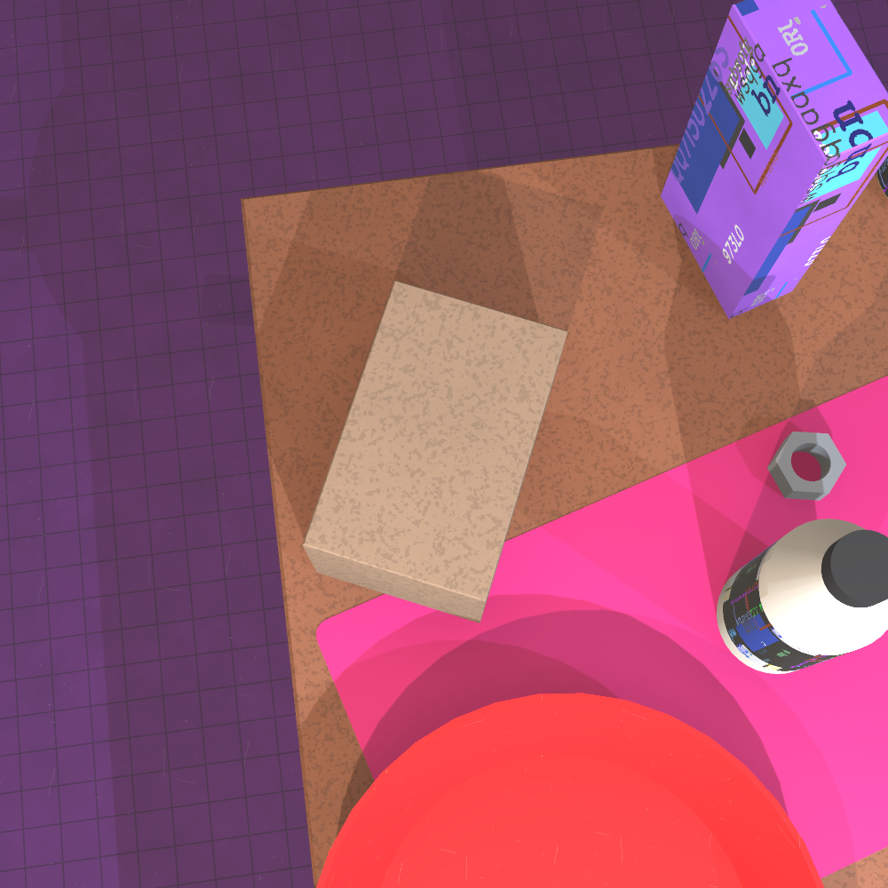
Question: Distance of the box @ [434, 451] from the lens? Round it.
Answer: 60cm.

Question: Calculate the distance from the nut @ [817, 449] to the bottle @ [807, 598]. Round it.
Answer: 15cm.

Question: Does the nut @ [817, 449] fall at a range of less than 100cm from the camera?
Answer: Yes.

